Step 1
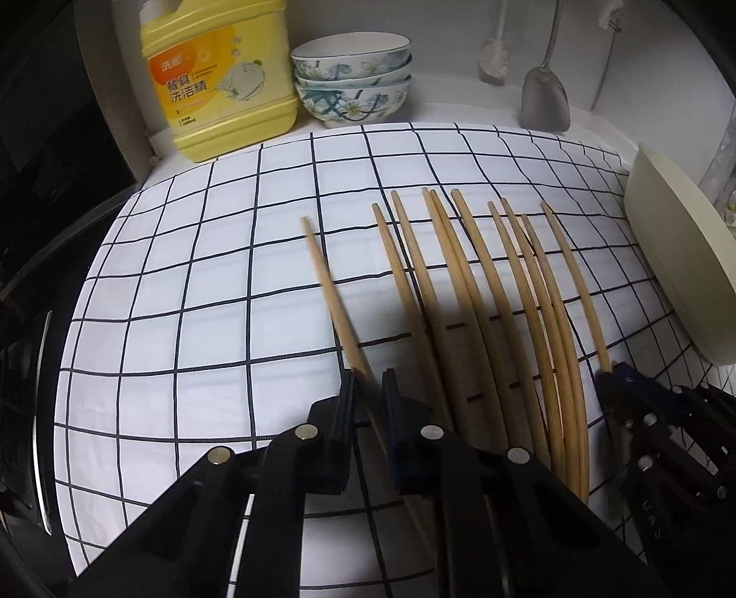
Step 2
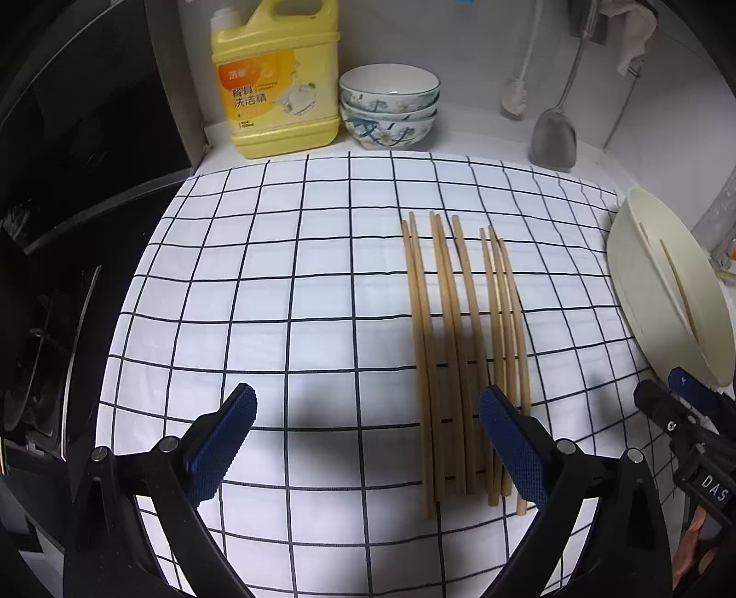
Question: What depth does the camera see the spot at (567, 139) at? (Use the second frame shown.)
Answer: About 11.2 inches.

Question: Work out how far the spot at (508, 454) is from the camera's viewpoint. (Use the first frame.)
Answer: About 2.5 inches.

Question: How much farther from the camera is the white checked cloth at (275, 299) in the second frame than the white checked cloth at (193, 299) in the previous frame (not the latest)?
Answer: 2.3 inches.

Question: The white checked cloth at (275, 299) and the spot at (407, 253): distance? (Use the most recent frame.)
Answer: About 4.5 inches.

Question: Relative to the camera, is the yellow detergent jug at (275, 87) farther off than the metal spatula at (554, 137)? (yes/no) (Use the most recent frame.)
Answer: No.

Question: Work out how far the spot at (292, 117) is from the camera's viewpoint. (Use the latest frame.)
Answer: About 10.3 inches.

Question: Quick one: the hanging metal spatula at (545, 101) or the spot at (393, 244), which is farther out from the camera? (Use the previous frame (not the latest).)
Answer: The hanging metal spatula at (545, 101).

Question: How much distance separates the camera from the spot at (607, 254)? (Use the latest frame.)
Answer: About 9.7 inches.

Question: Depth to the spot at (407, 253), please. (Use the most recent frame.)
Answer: About 9.2 inches.

